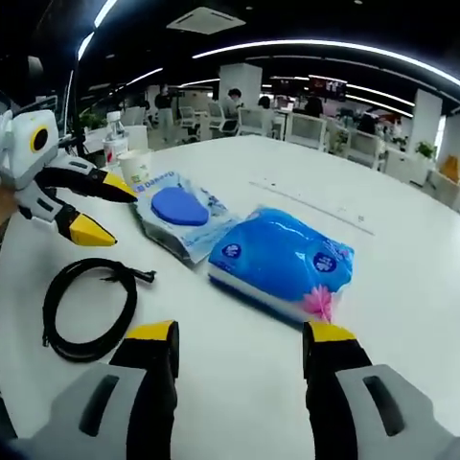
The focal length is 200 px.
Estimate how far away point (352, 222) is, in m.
0.326
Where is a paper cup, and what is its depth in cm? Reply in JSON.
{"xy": [134, 162], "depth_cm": 32.9}
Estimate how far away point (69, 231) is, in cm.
14.2
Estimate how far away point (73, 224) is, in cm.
14.4
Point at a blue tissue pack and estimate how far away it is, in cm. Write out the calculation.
Position in the image: (274, 259)
Opposite edges: (262, 303), (304, 224)
Apparent span = sqrt((304 - 262)^2 + (303 - 224)^2) = 89 px
True span ≈ 8.0 cm
Depth = focal length * true span / apparent span = 200 * 8.0 / 89 = 18.0 cm
